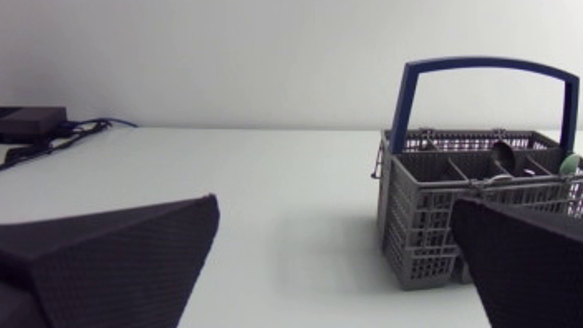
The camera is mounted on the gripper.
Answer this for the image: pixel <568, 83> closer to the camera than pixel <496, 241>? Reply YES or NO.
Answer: NO
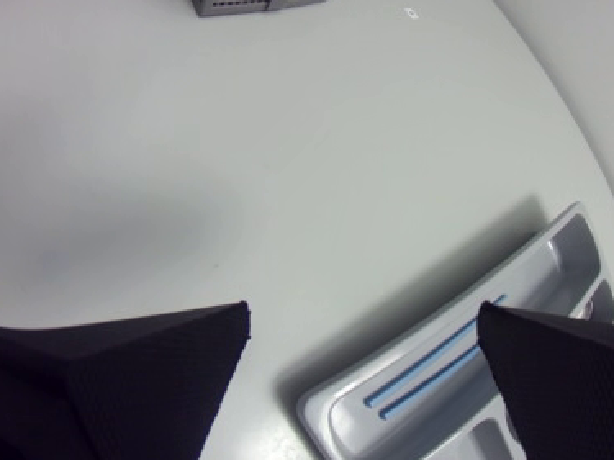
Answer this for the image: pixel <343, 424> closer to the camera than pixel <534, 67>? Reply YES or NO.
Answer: YES
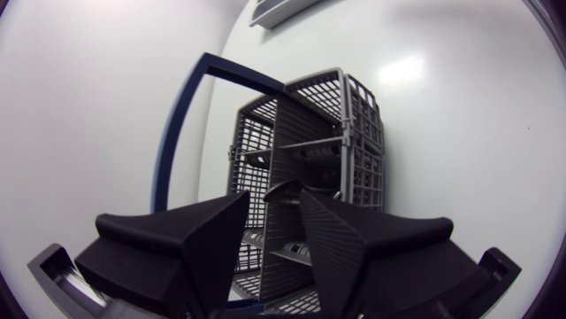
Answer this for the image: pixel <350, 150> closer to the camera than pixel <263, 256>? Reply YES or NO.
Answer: YES
